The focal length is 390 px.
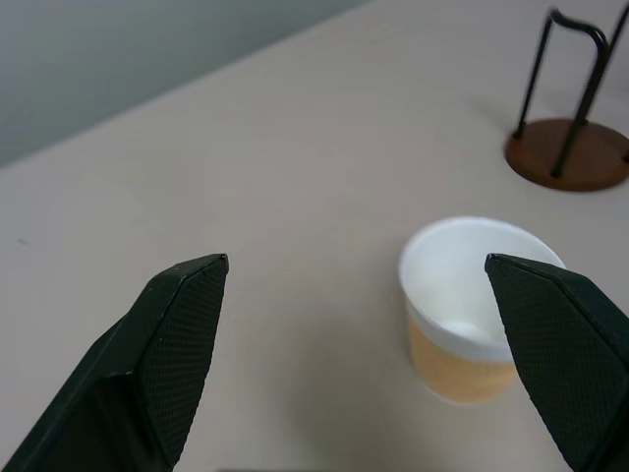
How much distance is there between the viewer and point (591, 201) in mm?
301

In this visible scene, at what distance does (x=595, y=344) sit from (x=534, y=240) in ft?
0.424

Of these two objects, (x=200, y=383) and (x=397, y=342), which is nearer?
(x=200, y=383)

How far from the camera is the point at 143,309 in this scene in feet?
0.226

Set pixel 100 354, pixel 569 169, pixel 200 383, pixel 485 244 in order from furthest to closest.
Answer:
pixel 569 169 > pixel 485 244 > pixel 200 383 > pixel 100 354

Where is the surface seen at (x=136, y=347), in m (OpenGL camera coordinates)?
(-0.028, -0.017, -0.061)

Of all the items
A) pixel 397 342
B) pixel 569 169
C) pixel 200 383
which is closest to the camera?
pixel 200 383

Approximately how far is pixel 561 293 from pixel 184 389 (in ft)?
0.242

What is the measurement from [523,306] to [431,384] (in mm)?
137

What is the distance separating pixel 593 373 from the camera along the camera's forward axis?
0.211 ft

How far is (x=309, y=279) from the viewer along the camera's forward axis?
278 millimetres

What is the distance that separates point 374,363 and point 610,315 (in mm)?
174

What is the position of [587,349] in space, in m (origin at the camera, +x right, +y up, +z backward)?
(0.047, -0.019, -0.066)

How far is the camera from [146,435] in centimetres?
6.3

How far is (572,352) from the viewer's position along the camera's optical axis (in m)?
0.069

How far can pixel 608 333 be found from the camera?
0.062 meters

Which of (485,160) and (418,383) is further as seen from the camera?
(485,160)

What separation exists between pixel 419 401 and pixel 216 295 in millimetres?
159

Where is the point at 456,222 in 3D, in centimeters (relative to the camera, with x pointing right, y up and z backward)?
(7.1, 0.8, -19.6)

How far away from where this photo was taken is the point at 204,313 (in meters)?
0.086

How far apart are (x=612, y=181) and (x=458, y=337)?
252 millimetres

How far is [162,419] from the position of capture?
65 millimetres
